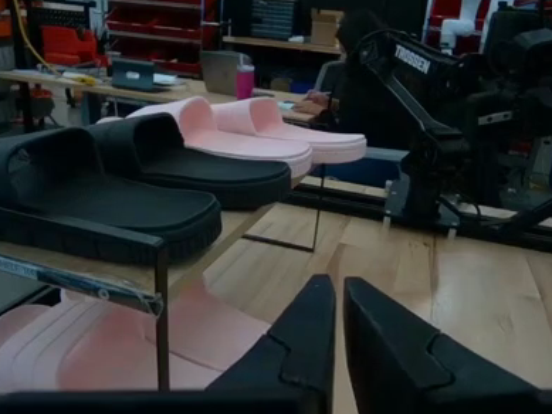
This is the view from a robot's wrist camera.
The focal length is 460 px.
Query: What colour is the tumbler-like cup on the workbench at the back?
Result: Bright pink
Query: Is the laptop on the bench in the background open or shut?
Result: The laptop is open.
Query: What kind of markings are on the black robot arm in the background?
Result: It has white lettering printed on it.
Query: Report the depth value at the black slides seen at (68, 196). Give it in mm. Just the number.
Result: 312
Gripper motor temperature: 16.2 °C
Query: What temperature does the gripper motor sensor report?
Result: 16.2 °C
